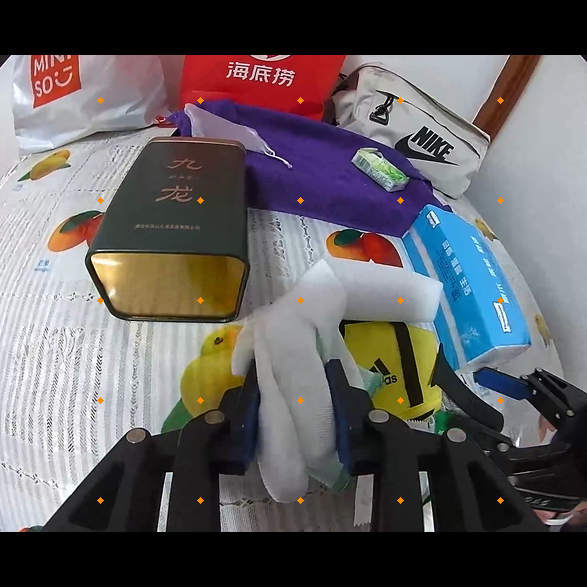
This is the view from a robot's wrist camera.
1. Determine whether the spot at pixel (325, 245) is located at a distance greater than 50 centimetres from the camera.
Nope
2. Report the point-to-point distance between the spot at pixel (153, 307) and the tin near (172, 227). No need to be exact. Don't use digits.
Five centimetres
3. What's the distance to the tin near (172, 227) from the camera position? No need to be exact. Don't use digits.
Eleven centimetres
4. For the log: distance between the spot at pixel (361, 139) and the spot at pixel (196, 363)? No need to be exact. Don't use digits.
Forty centimetres
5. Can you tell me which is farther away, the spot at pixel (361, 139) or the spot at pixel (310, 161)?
The spot at pixel (361, 139)
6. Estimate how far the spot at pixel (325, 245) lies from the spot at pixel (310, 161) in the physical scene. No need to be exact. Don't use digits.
Fifteen centimetres
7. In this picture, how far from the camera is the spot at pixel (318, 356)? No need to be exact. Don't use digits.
Ten centimetres
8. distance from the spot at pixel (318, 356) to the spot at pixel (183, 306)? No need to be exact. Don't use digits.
Eight centimetres
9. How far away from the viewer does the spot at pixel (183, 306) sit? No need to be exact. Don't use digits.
Fourteen centimetres
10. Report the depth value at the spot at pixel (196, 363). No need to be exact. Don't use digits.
Fourteen centimetres
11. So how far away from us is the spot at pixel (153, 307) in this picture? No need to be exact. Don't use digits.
Thirteen centimetres
